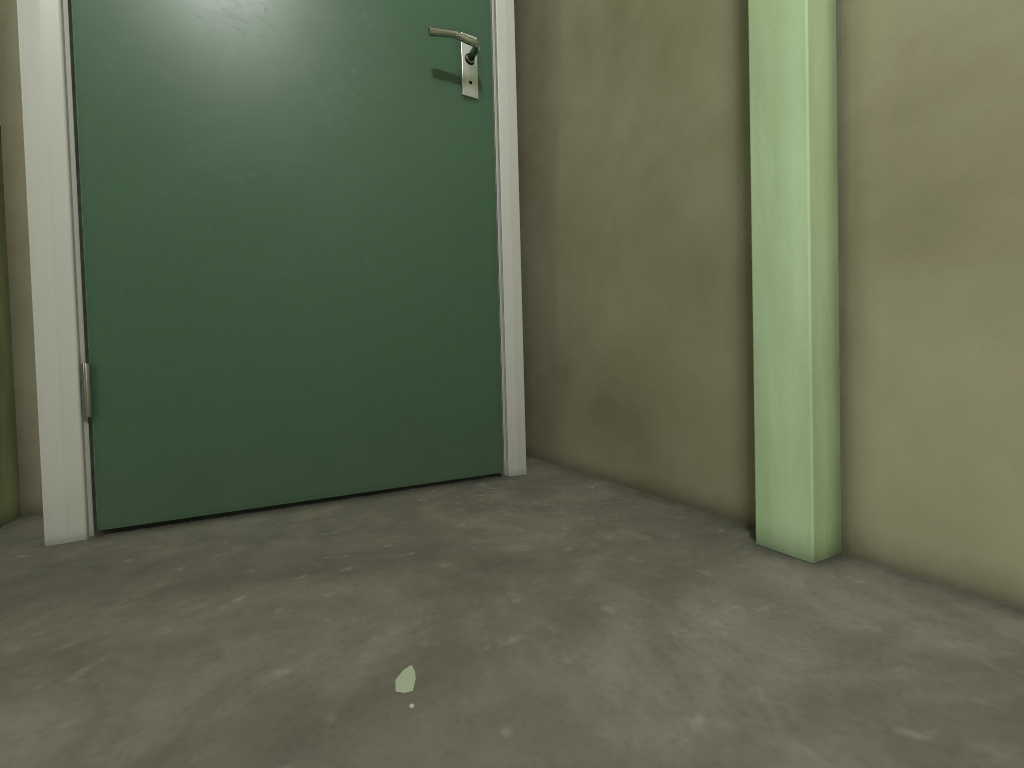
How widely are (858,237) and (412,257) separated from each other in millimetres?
810

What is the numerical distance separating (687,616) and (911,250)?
50.2 centimetres

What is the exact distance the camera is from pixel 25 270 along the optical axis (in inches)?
34.43

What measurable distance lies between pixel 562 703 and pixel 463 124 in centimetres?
114.1

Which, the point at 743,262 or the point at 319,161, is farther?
the point at 319,161

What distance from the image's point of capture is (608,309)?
3.303 ft

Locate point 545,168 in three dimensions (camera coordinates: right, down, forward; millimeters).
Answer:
(93, -600, 1219)

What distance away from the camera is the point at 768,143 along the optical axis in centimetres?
59.9

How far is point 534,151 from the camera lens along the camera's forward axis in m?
1.268

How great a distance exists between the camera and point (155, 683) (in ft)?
1.238

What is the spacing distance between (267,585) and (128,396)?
48.4cm

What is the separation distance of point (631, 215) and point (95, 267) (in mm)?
996

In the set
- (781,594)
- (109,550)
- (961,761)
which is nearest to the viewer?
(961,761)

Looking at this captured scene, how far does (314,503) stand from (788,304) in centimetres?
91.7

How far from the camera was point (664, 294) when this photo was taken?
0.859 meters

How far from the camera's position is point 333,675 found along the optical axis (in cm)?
38.1

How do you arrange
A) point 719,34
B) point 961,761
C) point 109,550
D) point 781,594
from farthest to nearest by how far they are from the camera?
point 719,34 > point 109,550 > point 781,594 > point 961,761

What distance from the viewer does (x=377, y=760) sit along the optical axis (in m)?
0.295

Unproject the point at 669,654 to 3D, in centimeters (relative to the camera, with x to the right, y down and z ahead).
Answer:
(14.3, 24.5, 39.7)

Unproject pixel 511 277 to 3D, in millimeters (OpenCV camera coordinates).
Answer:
(-1, -268, 1103)

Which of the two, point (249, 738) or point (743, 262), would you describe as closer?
point (249, 738)

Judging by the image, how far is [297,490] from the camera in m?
0.894

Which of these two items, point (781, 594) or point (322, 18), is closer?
point (781, 594)
